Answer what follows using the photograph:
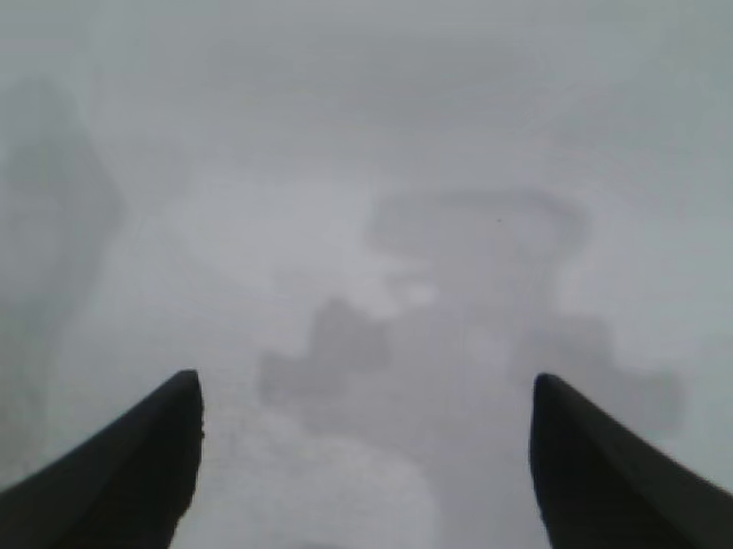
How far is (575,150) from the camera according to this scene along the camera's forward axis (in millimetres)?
252

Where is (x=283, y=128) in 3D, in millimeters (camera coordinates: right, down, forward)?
(-41, -63, 278)

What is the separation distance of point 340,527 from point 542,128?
194 mm

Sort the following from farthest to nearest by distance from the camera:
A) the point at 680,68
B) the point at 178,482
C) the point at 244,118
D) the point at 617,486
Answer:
the point at 244,118 > the point at 680,68 > the point at 178,482 > the point at 617,486

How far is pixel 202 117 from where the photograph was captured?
28.6 cm

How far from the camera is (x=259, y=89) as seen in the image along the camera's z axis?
0.923 feet

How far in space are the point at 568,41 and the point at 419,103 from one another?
0.068 m

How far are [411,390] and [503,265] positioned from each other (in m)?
0.067

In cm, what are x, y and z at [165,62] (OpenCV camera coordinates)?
(-10.1, -9.9, 29.2)

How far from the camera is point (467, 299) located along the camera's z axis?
255 millimetres

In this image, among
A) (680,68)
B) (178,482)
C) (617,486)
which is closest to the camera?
(617,486)

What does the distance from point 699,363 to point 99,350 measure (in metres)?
0.266

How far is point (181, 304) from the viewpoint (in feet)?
0.918

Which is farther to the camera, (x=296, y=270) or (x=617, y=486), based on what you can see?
(x=296, y=270)

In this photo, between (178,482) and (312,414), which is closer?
(178,482)

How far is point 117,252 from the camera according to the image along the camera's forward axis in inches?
11.35

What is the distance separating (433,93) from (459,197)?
0.161ft

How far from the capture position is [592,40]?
0.834 feet

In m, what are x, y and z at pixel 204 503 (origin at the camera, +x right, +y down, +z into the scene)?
(-0.076, 0.110, 0.270)

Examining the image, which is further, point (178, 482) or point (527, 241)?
point (527, 241)

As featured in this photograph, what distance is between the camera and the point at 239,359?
0.272 m

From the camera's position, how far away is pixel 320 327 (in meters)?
0.267

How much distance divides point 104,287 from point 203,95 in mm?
105
